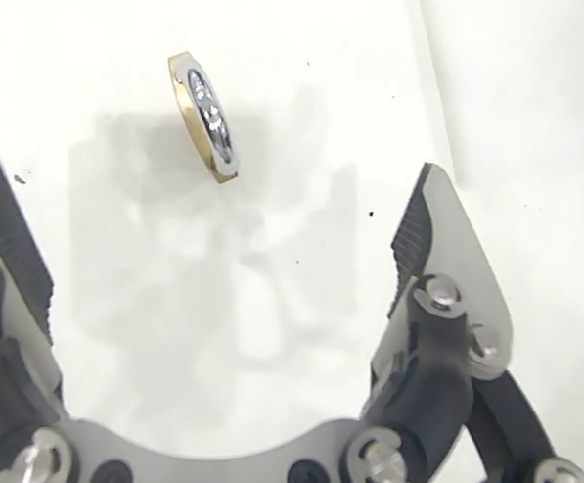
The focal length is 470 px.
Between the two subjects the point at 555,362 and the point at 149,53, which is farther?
the point at 555,362

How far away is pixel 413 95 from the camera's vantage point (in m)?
0.20

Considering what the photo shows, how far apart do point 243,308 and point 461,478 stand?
11.5 centimetres

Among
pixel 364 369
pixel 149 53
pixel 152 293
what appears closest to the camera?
pixel 149 53

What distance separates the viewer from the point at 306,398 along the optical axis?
220mm

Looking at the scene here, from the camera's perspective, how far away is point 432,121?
201 mm

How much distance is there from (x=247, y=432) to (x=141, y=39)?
17.3 centimetres

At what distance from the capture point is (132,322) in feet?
0.64

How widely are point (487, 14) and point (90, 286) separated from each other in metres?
0.20

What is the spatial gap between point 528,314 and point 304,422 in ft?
0.37

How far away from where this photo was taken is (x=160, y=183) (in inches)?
7.22

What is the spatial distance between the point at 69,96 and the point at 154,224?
0.201 ft

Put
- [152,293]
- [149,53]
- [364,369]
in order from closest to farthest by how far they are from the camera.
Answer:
[149,53]
[152,293]
[364,369]

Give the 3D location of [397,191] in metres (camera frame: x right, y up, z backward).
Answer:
(0.045, 0.021, -0.206)

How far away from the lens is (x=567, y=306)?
9.35 inches

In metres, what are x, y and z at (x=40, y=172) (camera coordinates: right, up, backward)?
(-0.099, 0.026, -0.172)

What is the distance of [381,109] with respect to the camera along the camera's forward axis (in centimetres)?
19.5

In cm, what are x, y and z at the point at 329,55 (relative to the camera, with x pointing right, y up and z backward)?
(1.6, 7.5, -18.5)

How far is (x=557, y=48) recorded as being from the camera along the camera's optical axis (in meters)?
0.20

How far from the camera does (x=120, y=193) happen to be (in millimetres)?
181

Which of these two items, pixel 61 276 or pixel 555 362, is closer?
pixel 61 276

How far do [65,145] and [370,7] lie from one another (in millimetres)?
136
